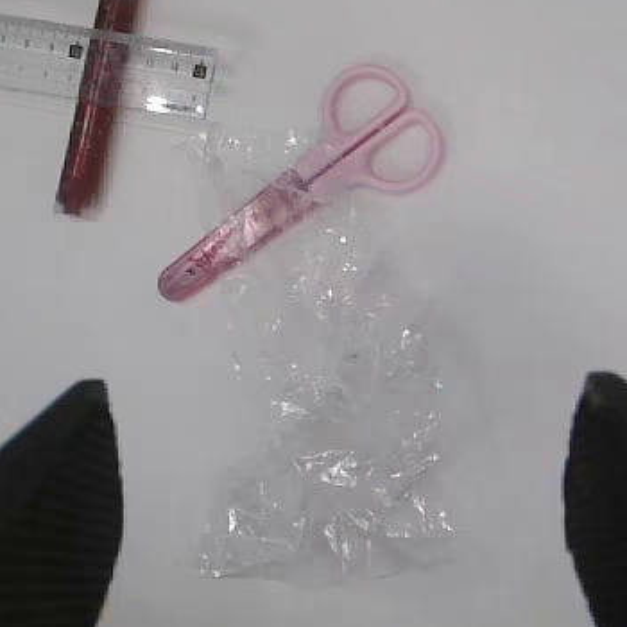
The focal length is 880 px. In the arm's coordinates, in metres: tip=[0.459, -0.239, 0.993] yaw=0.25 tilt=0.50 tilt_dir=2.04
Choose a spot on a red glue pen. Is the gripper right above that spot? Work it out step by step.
Red glue pen: pixel (81, 180)
Going straight down, the gripper lands at: (391, 317)
Offset right in the picture ≈ -0.119 m
Offset up in the picture ≈ 0.053 m
Picture right, in the arm's axes = (cos(yaw), sin(yaw)) = (cos(0.25), sin(0.25)) = (0.969, 0.247)
Picture up, in the arm's axes = (-sin(yaw), cos(yaw)) = (-0.247, 0.969)
Move = offset right × picture right + offset up × picture up = -0.119 × (0.969, 0.247) + 0.053 × (-0.247, 0.969) = (-0.128, 0.022) m
Target = tip + move = (0.459, -0.239) + (-0.128, 0.022) = (0.331, -0.217) m
Distance to move = √((-0.128)² + 0.022²) = 0.130 m
Lined up (within 0.02 m)? 0.130 ≥ 0.02, so no
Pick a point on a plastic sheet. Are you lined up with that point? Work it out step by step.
Plastic sheet: pixel (335, 506)
Going straight down, the gripper lands at: (391, 317)
Offset right in the picture ≈ -0.021 m
Offset up in the picture ≈ -0.068 m
Picture right, in the arm's axes = (cos(yaw), sin(yaw)) = (cos(0.25), sin(0.25)) = (0.969, 0.247)
Picture up, in the arm's axes = (-sin(yaw), cos(yaw)) = (-0.247, 0.969)
Move = offset right × picture right + offset up × picture up = -0.021 × (0.969, 0.247) + (-0.068) × (-0.247, 0.969) = (-0.004, -0.071) m
Target = tip + move = (0.459, -0.239) + (-0.004, -0.071) = (0.455, -0.310) m
Distance to move = √((-0.004)² + (-0.071)²) = 0.071 m
Lined up (within 0.02 m)? 0.071 ≥ 0.02, so no
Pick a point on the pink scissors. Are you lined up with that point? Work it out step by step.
Pink scissors: pixel (339, 165)
Going straight down, the gripper lands at: (391, 317)
Offset right in the picture ≈ -0.020 m
Offset up in the picture ≈ 0.058 m
Picture right, in the arm's axes = (cos(yaw), sin(yaw)) = (cos(0.25), sin(0.25)) = (0.969, 0.247)
Picture up, in the arm's axes = (-sin(yaw), cos(yaw)) = (-0.247, 0.969)
Move = offset right × picture right + offset up × picture up = -0.020 × (0.969, 0.247) + 0.058 × (-0.247, 0.969) = (-0.034, 0.051) m
Target = tip + move = (0.459, -0.239) + (-0.034, 0.051) = (0.425, -0.188) m
Distance to move = √((-0.034)² + 0.051²) = 0.061 m
Lined up (within 0.02 m)? 0.061 ≥ 0.02, so no
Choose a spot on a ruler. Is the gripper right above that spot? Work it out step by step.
Ruler: pixel (2, 52)
Going straight down, the gripper lands at: (391, 317)
Offset right in the picture ≈ -0.151 m
Offset up in the picture ≈ 0.104 m
Picture right, in the arm's axes = (cos(yaw), sin(yaw)) = (cos(0.25), sin(0.25)) = (0.969, 0.247)
Picture up, in the arm's axes = (-sin(yaw), cos(yaw)) = (-0.247, 0.969)
Move = offset right × picture right + offset up × picture up = -0.151 × (0.969, 0.247) + 0.104 × (-0.247, 0.969) = (-0.172, 0.063) m
Target = tip + move = (0.459, -0.239) + (-0.172, 0.063) = (0.287, -0.176) m
Distance to move = √((-0.172)² + 0.063²) = 0.183 m
Lined up (within 0.02 m)? 0.183 ≥ 0.02, so no
